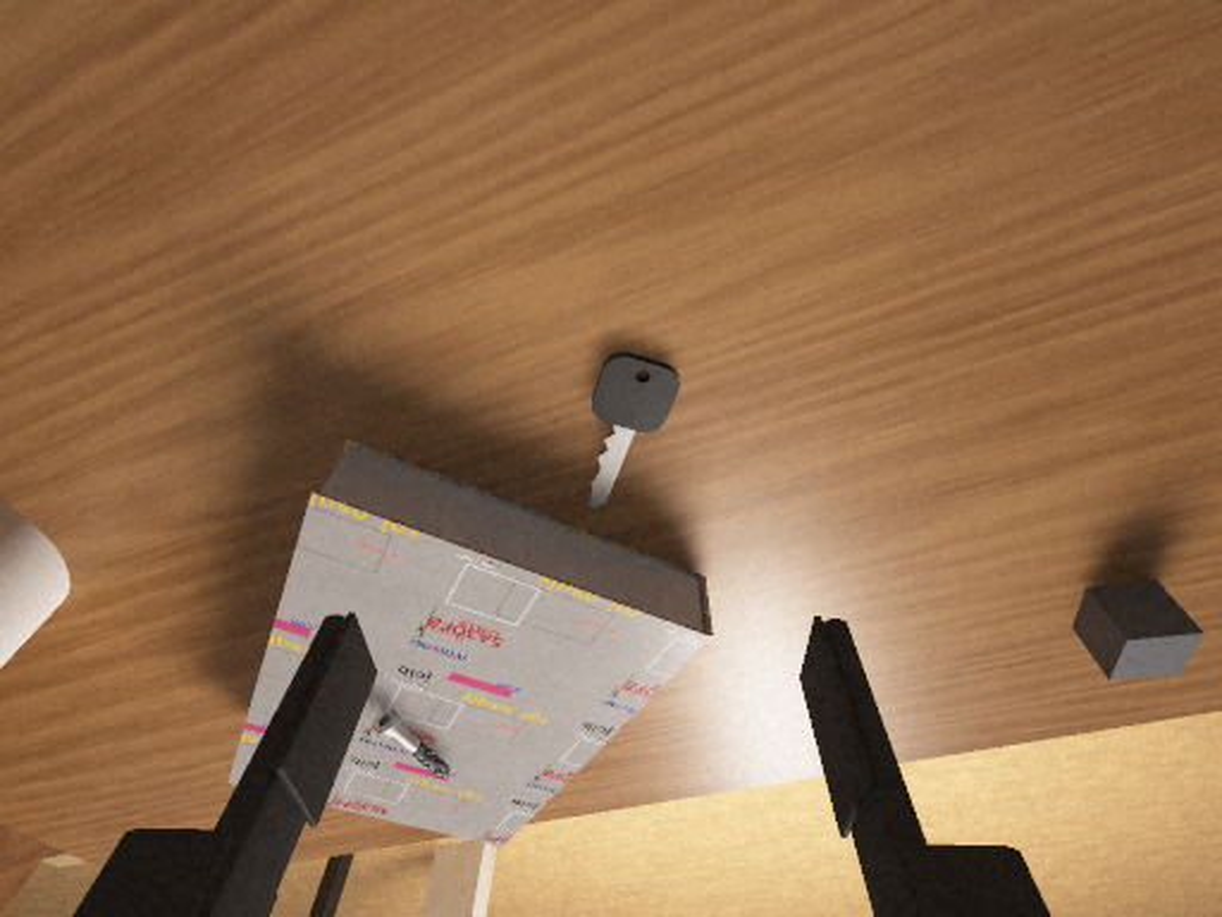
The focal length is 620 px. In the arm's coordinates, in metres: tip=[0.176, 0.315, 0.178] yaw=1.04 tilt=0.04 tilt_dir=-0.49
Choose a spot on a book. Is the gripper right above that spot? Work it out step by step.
Book: at (473, 641)
Where the gripper would land: (599, 429)
Gap right in the picture ≈ -0.044 m
Gap up in the picture ≈ -0.069 m
Picture right, in the arm's axes = (cos(yaw), sin(yaw)) = (cos(1.04), sin(1.04)) = (0.506, 0.862)
Picture up, in the arm's axes = (-sin(yaw), cos(yaw)) = (-0.862, 0.506)
Move = gap right × picture right + gap up × picture up = -0.044 × (0.506, 0.862) + (-0.069) × (-0.862, 0.506) = (0.037, -0.073) m
Goal = tip + move = (0.176, 0.315) + (0.037, -0.073) = (0.213, 0.242) m
Length of the move = √(0.037² + (-0.073)²) = 0.082 m
Lined up (within 0.02 m)? 0.082 ≥ 0.02, so no
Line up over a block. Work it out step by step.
Block: at (1137, 631)
Where the gripper would land: (599, 429)
Gap right in the picture ≈ 0.181 m
Gap up in the picture ≈ -0.070 m
Picture right, in the arm's axes = (cos(yaw), sin(yaw)) = (cos(1.04), sin(1.04)) = (0.506, 0.862)
Picture up, in the arm's axes = (-sin(yaw), cos(yaw)) = (-0.862, 0.506)
Move = gap right × picture right + gap up × picture up = 0.181 × (0.506, 0.862) + (-0.070) × (-0.862, 0.506) = (0.152, 0.121) m
Goal = tip + move = (0.176, 0.315) + (0.152, 0.121) = (0.328, 0.436) m
Length of the move = √(0.152² + 0.121²) = 0.194 m
Lined up before the move (within 0.02 m)? 0.194 ≥ 0.02, so no
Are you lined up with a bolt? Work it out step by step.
Bolt: at (397, 729)
Where the gripper would land: (599, 429)
Gap right in the picture ≈ -0.079 m
Gap up in the picture ≈ -0.114 m
Picture right, in the arm's axes = (cos(yaw), sin(yaw)) = (cos(1.04), sin(1.04)) = (0.506, 0.862)
Picture up, in the arm's axes = (-sin(yaw), cos(yaw)) = (-0.862, 0.506)
Move = gap right × picture right + gap up × picture up = -0.079 × (0.506, 0.862) + (-0.114) × (-0.862, 0.506) = (0.058, -0.126) m
Goal = tip + move = (0.176, 0.315) + (0.058, -0.126) = (0.234, 0.189) m
Length of the move = √(0.058² + (-0.126)²) = 0.139 m
Lined up (within 0.02 m)? 0.139 ≥ 0.02, so no
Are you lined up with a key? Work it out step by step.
Key: at (628, 409)
Where the gripper would land: (599, 429)
Gap right in the picture ≈ 0.009 m
Gap up in the picture ≈ 0.009 m
Picture right, in the arm's axes = (cos(yaw), sin(yaw)) = (cos(1.04), sin(1.04)) = (0.506, 0.862)
Picture up, in the arm's axes = (-sin(yaw), cos(yaw)) = (-0.862, 0.506)
Move = gap right × picture right + gap up × picture up = 0.009 × (0.506, 0.862) + 0.009 × (-0.862, 0.506) = (-0.003, 0.012) m
Goal = tip + move = (0.176, 0.315) + (-0.003, 0.012) = (0.173, 0.327) m
Length of the move = √((-0.003)² + 0.012²) = 0.012 m
Lined up (within 0.02 m)? 0.012 < 0.02, so yes
